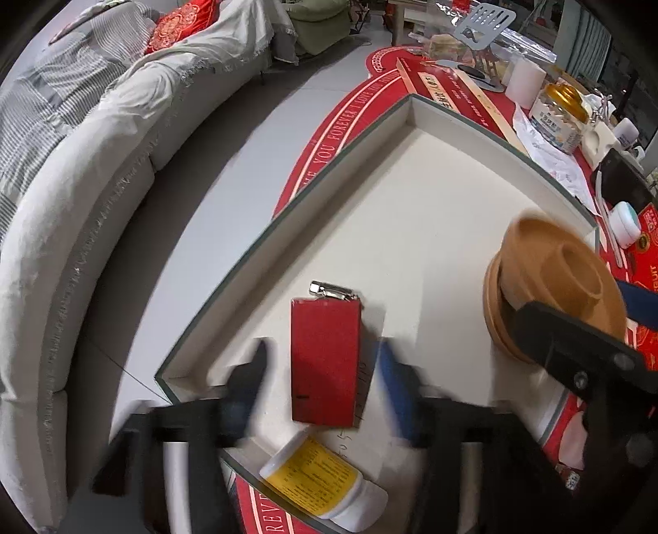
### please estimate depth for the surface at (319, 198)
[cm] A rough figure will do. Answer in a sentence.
The distance from the camera to the surface at (319, 198) is 15 cm.

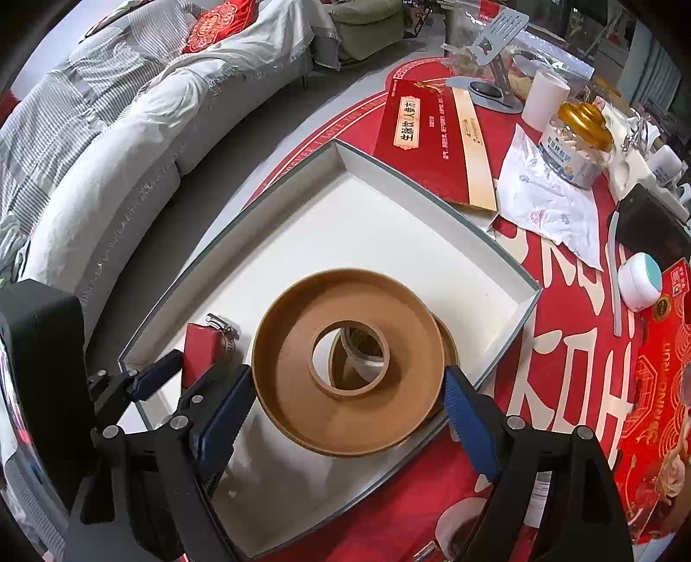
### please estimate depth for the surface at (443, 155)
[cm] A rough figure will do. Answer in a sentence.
The distance from the camera to the surface at (443, 155) is 23 cm.

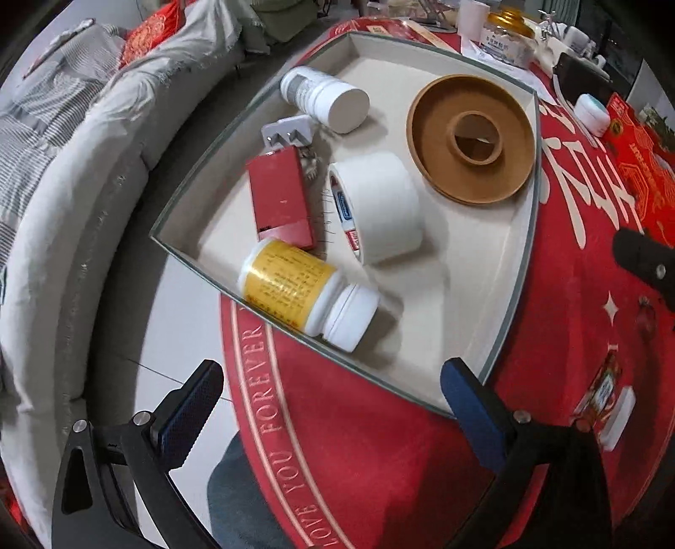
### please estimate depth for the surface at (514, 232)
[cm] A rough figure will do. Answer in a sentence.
The distance from the camera to the surface at (514, 232) is 13 cm.

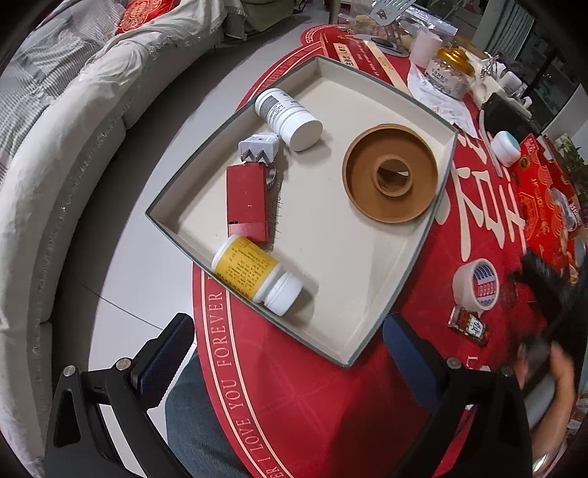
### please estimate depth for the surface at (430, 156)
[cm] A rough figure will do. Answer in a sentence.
The distance from the camera to the surface at (430, 156) is 14 cm.

